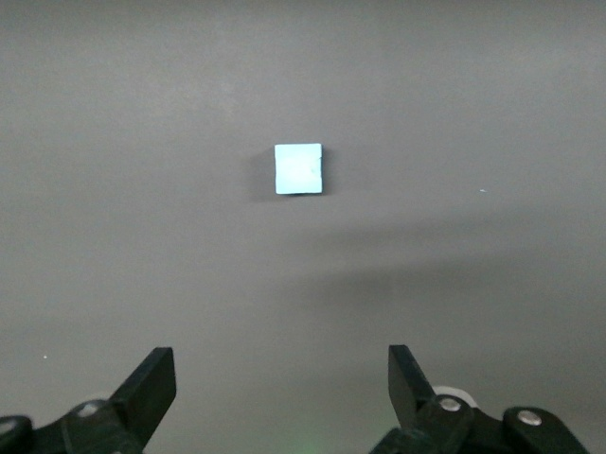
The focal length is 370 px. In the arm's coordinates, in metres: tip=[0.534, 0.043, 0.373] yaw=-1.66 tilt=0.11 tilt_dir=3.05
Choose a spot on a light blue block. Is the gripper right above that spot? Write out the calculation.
Light blue block: pixel (298, 169)
Spot straight below the gripper: (298, 222)
Gap right in the picture ≈ 0.003 m
Gap up in the picture ≈ 0.078 m
Picture right, in the arm's axes = (cos(yaw), sin(yaw)) = (cos(-1.66), sin(-1.66)) = (-0.089, -0.996)
Picture up, in the arm's axes = (-sin(yaw), cos(yaw)) = (0.996, -0.089)
Move = gap right × picture right + gap up × picture up = 0.003 × (-0.089, -0.996) + 0.078 × (0.996, -0.089) = (0.077, -0.010) m
Goal = tip + move = (0.534, 0.043) + (0.077, -0.010) = (0.611, 0.033) m
Distance to move = √(0.077² + (-0.010)²) = 0.078 m
Lined up (within 0.02 m)? 0.078 ≥ 0.02, so no
